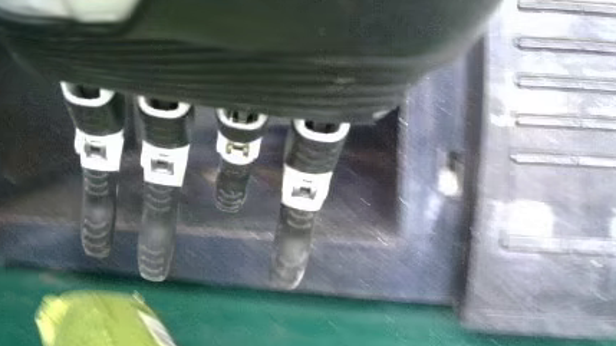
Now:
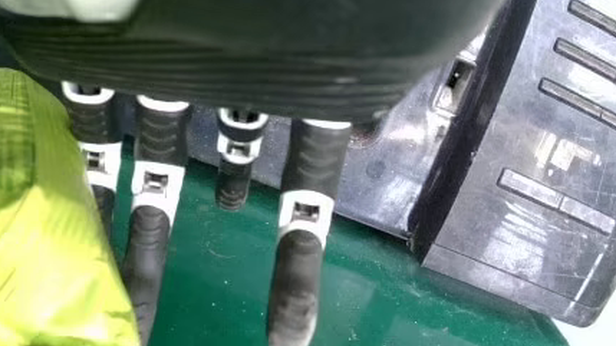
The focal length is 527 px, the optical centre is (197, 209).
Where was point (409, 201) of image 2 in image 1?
[443, 274]
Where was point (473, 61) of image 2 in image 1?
[462, 145]
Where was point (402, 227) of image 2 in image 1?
[442, 297]
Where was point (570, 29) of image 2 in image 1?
[528, 99]
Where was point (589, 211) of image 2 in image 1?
[595, 244]
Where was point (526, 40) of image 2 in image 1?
[492, 124]
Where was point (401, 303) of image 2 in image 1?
out of view
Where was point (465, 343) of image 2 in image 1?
out of view
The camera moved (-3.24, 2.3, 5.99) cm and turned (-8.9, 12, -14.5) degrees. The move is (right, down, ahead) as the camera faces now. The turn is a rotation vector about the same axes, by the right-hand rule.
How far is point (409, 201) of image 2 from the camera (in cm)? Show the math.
Same point in image 1: (443, 274)
Lens distortion: too large to triangulate
Depth by eye ≈ 24.4 cm
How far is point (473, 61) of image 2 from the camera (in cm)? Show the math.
Same point in image 1: (462, 145)
Lens distortion: too large to triangulate
Depth by eye ≈ 21.7 cm
